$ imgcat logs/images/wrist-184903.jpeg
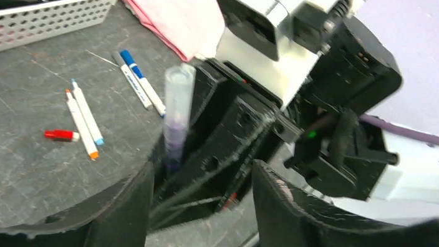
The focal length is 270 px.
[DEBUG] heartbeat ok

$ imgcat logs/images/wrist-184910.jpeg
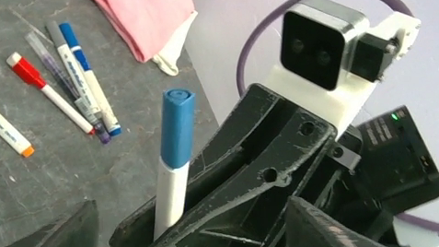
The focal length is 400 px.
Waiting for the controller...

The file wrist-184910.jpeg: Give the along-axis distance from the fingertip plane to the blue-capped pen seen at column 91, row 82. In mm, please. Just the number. 279
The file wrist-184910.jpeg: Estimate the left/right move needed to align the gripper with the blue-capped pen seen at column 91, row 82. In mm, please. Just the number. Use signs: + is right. -117
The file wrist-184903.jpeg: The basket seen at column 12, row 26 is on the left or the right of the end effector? left
